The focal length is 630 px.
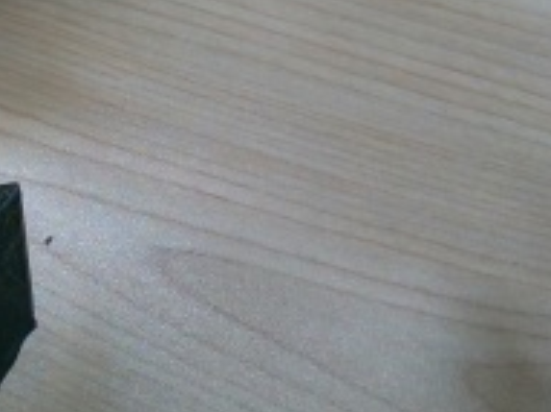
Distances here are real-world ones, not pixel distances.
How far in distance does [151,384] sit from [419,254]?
53 millimetres

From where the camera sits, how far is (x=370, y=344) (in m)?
0.11

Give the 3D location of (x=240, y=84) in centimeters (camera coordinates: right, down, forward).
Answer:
(-0.7, -2.6, 13.2)

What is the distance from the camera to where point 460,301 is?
0.378 ft

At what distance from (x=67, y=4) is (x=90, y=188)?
0.158 ft

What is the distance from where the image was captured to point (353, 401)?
10.8 cm

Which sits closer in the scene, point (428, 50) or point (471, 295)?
point (471, 295)

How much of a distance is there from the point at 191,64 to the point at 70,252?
0.156 feet

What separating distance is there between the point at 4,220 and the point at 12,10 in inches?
3.31

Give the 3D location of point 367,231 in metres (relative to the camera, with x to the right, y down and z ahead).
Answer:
(0.017, 0.005, 0.120)

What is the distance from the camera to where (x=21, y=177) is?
0.12 meters

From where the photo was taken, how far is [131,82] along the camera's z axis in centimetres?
13.2

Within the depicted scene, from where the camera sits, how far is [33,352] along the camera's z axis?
10.9 centimetres

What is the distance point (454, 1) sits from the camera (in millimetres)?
143

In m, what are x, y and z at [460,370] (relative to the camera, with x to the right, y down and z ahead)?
(0.031, 0.028, 0.111)

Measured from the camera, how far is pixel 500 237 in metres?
0.12

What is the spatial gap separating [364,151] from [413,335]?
0.04 meters

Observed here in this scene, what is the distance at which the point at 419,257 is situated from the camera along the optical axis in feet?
0.39

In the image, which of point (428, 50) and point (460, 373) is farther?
point (428, 50)
